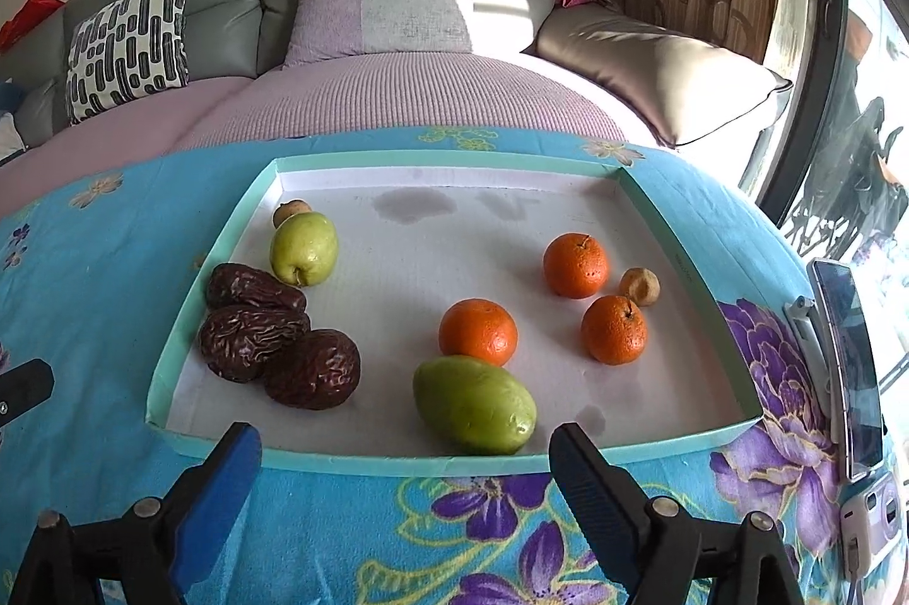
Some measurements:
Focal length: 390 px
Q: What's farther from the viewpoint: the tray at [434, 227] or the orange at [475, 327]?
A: the tray
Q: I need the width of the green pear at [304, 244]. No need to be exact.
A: around 4 centimeters
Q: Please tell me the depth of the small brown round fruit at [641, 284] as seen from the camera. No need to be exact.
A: around 19 centimeters
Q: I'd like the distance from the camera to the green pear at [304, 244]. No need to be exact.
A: around 20 centimeters
